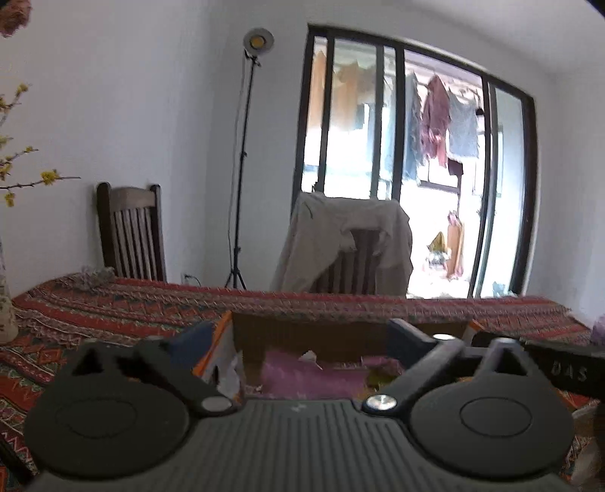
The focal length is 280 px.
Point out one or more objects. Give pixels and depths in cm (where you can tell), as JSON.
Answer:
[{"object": "purple snack packet", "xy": [303, 373]}, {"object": "open cardboard box", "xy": [340, 333], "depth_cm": 33.2}]

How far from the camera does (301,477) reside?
38 millimetres

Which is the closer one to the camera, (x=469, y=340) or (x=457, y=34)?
(x=469, y=340)

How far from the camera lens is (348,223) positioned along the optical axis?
1.128m

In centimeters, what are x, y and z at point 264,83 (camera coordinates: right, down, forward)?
(-24.4, -114.9, 167.3)

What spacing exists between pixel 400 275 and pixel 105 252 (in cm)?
106.9

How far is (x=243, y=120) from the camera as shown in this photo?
5.035 feet

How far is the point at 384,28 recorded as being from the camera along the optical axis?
5.321ft

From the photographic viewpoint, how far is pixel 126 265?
0.764 meters

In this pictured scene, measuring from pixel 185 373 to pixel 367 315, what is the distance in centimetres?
48.3

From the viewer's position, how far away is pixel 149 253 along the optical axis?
3.104 feet

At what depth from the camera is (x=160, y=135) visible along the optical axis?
3.283 feet

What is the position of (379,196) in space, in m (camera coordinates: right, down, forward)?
(0.594, -0.415, 2.024)

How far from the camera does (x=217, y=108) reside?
165.8 centimetres

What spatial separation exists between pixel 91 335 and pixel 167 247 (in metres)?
0.975

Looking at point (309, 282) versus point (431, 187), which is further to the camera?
point (431, 187)

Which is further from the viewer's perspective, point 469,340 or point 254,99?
point 254,99

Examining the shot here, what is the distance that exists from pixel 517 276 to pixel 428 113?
185.6cm
